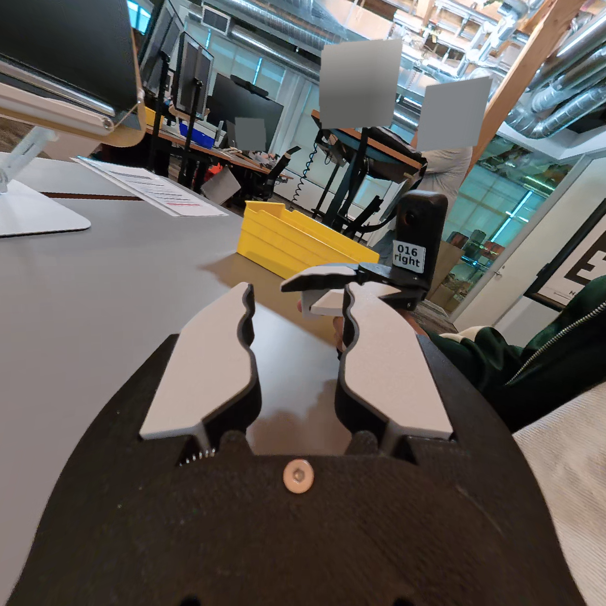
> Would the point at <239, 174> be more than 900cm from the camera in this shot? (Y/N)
N.
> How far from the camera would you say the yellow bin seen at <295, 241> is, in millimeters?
Around 465mm.
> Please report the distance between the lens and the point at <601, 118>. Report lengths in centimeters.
Around 281.9cm.
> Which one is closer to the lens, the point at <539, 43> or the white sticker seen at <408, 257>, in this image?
The white sticker seen at <408, 257>.
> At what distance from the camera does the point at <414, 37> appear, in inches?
Around 138.4in.
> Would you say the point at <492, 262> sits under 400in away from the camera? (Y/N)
Y.
